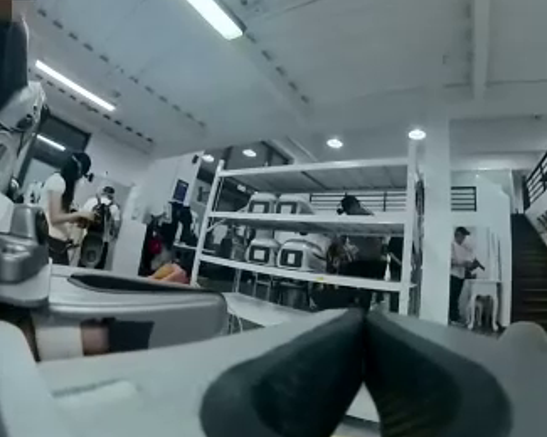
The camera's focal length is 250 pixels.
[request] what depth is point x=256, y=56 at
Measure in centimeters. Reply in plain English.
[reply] Point x=256, y=56 appears at a camera distance of 223 cm.
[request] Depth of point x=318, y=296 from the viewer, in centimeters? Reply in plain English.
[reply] Looking through the camera, point x=318, y=296 is about 235 cm away.
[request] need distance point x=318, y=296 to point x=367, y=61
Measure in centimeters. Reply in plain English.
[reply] Between point x=318, y=296 and point x=367, y=61, the distance is 229 cm.
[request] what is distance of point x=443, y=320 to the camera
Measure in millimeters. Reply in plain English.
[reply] From the viewpoint of this photo, point x=443, y=320 is 1593 mm away.
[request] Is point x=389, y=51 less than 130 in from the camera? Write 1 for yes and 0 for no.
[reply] 1
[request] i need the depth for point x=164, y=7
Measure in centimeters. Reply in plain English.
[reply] From the lens, point x=164, y=7 is about 195 cm away.
